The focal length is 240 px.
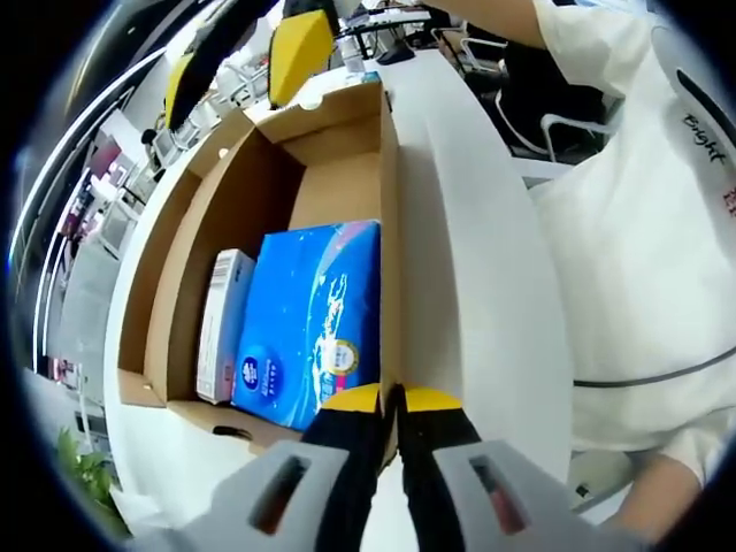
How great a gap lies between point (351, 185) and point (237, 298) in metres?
0.17

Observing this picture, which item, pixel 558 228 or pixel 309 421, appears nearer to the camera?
pixel 309 421

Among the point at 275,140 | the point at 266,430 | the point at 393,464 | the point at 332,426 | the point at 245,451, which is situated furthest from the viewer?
the point at 275,140

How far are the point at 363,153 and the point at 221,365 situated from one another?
269mm

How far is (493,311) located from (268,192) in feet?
0.87

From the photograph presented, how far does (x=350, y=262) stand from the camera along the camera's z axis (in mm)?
148

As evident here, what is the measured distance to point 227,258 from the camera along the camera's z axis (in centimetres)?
16.8

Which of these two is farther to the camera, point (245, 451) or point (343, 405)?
point (245, 451)

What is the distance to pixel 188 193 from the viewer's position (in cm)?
25.7

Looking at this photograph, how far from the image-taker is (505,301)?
172mm

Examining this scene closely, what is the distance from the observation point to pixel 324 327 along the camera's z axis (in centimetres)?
13.4

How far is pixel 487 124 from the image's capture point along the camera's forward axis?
0.25 metres

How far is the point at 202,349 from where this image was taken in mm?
143

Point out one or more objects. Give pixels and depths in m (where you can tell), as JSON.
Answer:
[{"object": "shoe box", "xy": [173, 276]}, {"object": "slim white carton", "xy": [224, 322], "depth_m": 0.151}, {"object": "bright blue pack", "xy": [311, 322], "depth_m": 0.137}]

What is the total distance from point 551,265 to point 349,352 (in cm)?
17.5

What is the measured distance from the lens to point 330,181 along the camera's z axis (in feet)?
0.87

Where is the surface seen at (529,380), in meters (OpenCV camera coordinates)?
(0.107, 0.074, 0.145)

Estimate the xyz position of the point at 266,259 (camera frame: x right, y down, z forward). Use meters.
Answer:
(-0.090, -0.016, 0.168)
